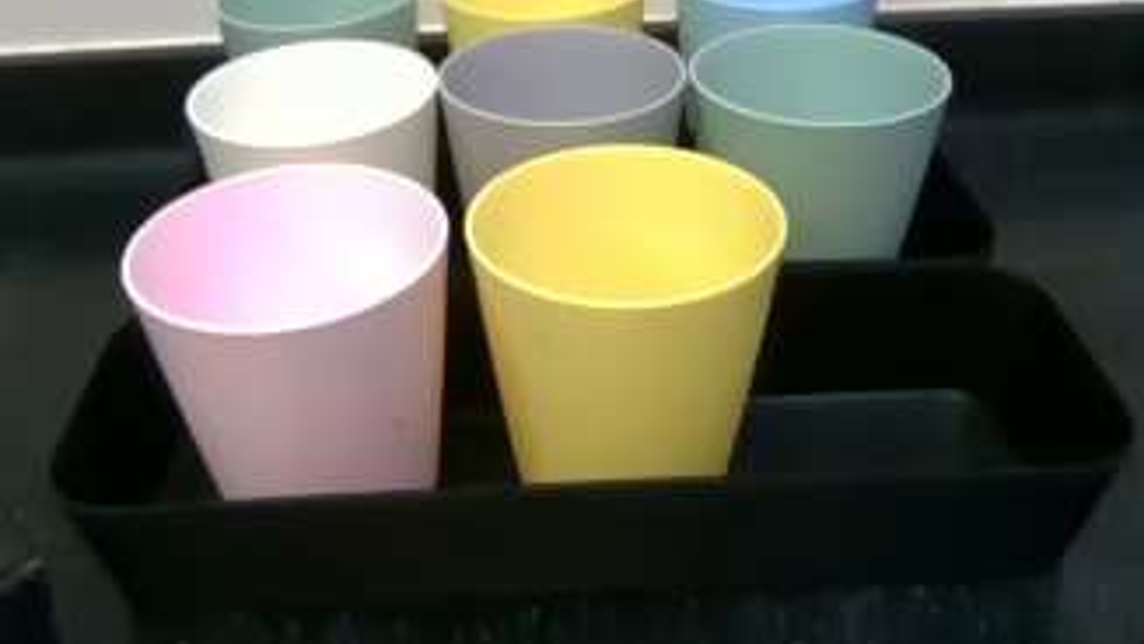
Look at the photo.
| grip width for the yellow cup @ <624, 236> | 6.3cm |
